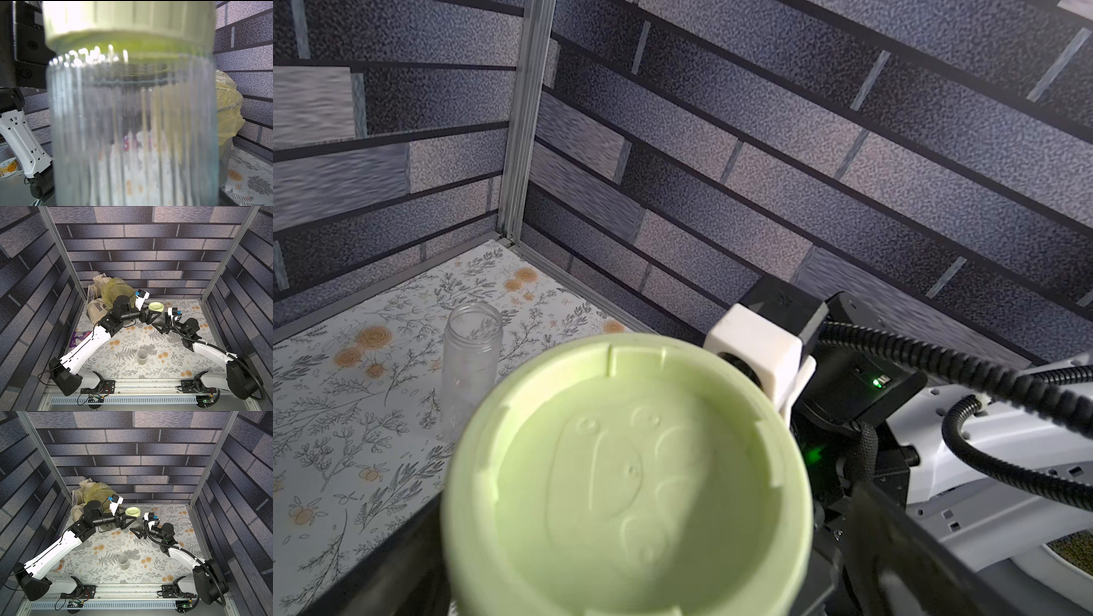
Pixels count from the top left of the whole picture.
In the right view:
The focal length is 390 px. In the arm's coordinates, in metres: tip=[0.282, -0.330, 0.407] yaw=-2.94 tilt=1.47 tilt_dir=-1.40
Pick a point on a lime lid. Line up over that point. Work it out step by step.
Lime lid: pixel (632, 490)
Going straight down, the gripper lands at: (652, 501)
Error right in the image: about -0.008 m
Error up in the image: about -0.006 m, ignoring height (the point only appears above the landing spot because of the viewpoint)
Image right, in the arm's axes = (cos(yaw), sin(yaw)) = (cos(-2.94), sin(-2.94)) = (-0.980, -0.200)
Image up, in the arm's axes = (-sin(yaw), cos(yaw)) = (0.200, -0.980)
Move = error right * image right + error up * image up = -0.008 * (-0.980, -0.200) + (-0.006) * (0.200, -0.980) = (0.007, 0.007) m
New position = tip + move = (0.282, -0.330) + (0.007, 0.007) = (0.289, -0.323) m
Distance to move = sqrt(0.007^2 + 0.007^2) = 0.010 m
Lined up before moving (within 0.02 m)? 0.010 < 0.02, so yes
